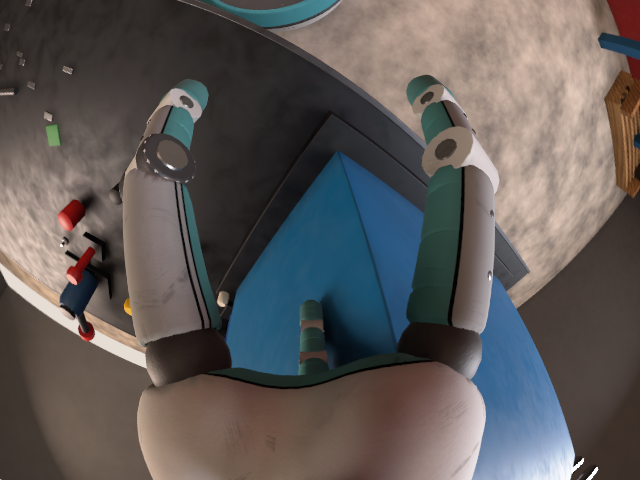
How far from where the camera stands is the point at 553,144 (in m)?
1.074

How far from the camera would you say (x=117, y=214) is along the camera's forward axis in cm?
42.5

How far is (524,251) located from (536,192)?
0.645m

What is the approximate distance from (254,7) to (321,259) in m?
0.848

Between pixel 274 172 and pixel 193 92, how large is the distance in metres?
0.331

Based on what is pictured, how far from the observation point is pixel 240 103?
323mm

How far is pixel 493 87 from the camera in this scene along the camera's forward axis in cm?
90.8

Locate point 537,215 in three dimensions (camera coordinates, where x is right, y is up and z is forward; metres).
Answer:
(1.741, 0.196, 1.458)

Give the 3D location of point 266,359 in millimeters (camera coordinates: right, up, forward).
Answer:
(-59, -132, 250)

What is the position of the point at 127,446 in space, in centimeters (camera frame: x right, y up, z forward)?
(-288.4, -309.3, 199.0)

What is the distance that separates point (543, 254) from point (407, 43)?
2.295 m

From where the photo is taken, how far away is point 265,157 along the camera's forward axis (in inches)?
15.11

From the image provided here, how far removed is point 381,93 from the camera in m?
0.975

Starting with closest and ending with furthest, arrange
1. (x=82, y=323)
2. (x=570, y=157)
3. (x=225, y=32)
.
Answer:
(x=225, y=32) → (x=82, y=323) → (x=570, y=157)

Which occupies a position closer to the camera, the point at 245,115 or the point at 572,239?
the point at 245,115

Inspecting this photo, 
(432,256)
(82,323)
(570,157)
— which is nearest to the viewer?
(432,256)

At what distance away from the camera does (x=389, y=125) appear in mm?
357

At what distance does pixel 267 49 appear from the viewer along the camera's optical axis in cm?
27.4

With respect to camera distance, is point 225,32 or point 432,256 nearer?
point 432,256

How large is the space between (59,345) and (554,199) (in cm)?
654.1

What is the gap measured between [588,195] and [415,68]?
84.70 inches

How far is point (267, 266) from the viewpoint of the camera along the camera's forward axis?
1.301 ft
